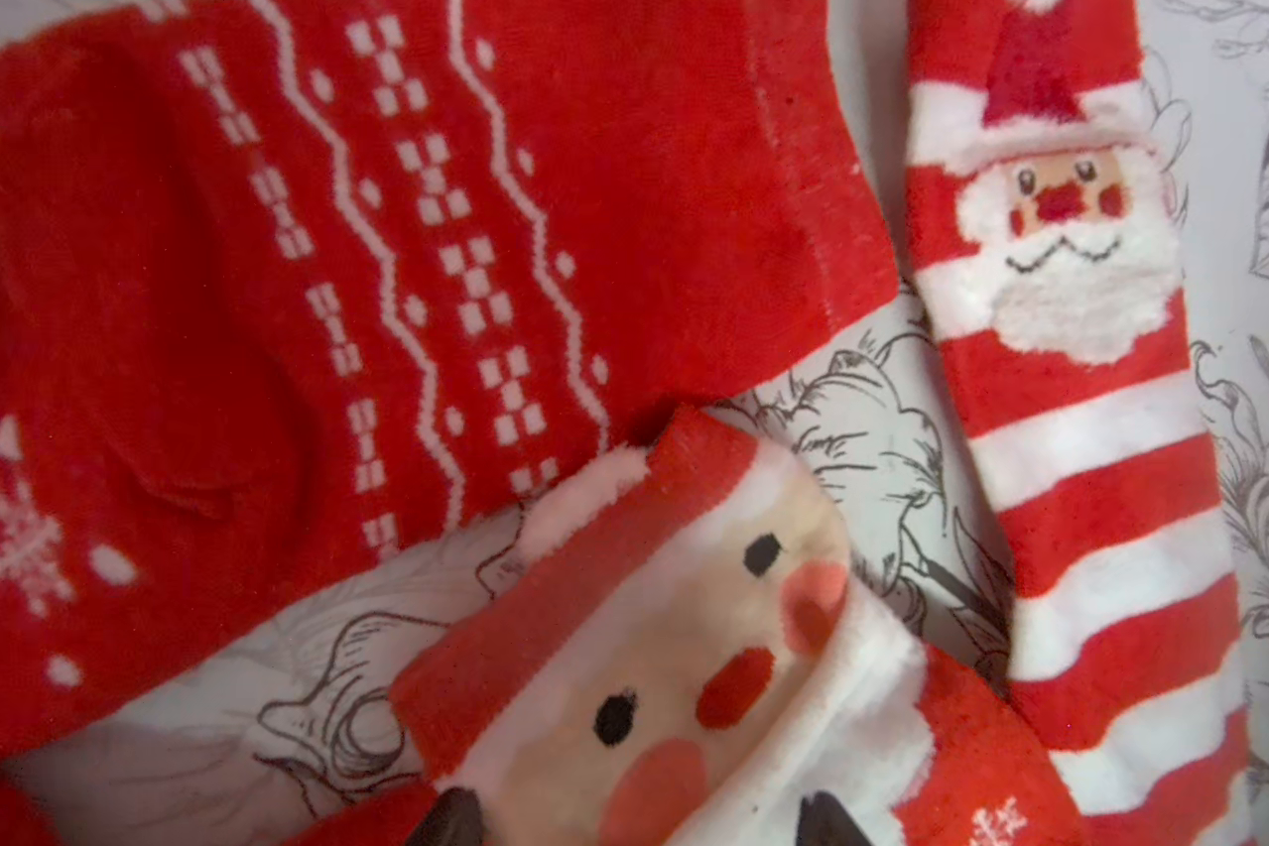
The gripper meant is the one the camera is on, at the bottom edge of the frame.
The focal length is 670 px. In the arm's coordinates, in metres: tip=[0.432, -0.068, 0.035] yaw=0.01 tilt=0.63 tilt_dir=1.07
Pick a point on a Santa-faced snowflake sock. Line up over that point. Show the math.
Santa-faced snowflake sock: pixel (682, 673)
Going straight down, the gripper lands at: (615, 791)
Offset right in the picture ≈ 0.012 m
Offset up in the picture ≈ 0.016 m
Picture right, in the arm's axes = (cos(yaw), sin(yaw)) = (cos(0.01), sin(0.01)) = (1.000, 0.010)
Picture up, in the arm's axes = (-sin(yaw), cos(yaw)) = (-0.010, 1.000)
Move = offset right × picture right + offset up × picture up = 0.012 × (1.000, 0.010) + 0.016 × (-0.010, 1.000) = (0.012, 0.016) m
Goal = tip + move = (0.432, -0.068) + (0.012, 0.016) = (0.444, -0.052) m
Length of the move = √(0.012² + 0.016²) = 0.02000 m
Lined up before moving (within 0.02 m)? 0.02000 ≥ 0.02, so no
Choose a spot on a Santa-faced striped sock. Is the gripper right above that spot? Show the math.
Santa-faced striped sock: pixel (1074, 445)
Going straight down, the gripper lands at: (615, 791)
Offset right in the picture ≈ 0.098 m
Offset up in the picture ≈ 0.054 m
Picture right, in the arm's axes = (cos(yaw), sin(yaw)) = (cos(0.01), sin(0.01)) = (1.000, 0.010)
Picture up, in the arm's axes = (-sin(yaw), cos(yaw)) = (-0.010, 1.000)
Move = offset right × picture right + offset up × picture up = 0.098 × (1.000, 0.010) + 0.054 × (-0.010, 1.000) = (0.097, 0.055) m
Goal = tip + move = (0.432, -0.068) + (0.097, 0.055) = (0.529, -0.013) m
Length of the move = √(0.097² + 0.055²) = 0.112 m
Lined up (within 0.02 m)? 0.112 ≥ 0.02, so no
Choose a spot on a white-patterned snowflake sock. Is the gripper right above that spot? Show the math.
White-patterned snowflake sock: pixel (339, 227)
Going straight down, the gripper lands at: (615, 791)
Offset right in the picture ≈ -0.043 m
Offset up in the picture ≈ 0.081 m
Picture right, in the arm's axes = (cos(yaw), sin(yaw)) = (cos(0.01), sin(0.01)) = (1.000, 0.010)
Picture up, in the arm's axes = (-sin(yaw), cos(yaw)) = (-0.010, 1.000)
Move = offset right × picture right + offset up × picture up = -0.043 × (1.000, 0.010) + 0.081 × (-0.010, 1.000) = (-0.044, 0.081) m
Goal = tip + move = (0.432, -0.068) + (-0.044, 0.081) = (0.388, 0.013) m
Length of the move = √((-0.044)² + 0.081²) = 0.092 m
Lined up (within 0.02 m)? 0.092 ≥ 0.02, so no
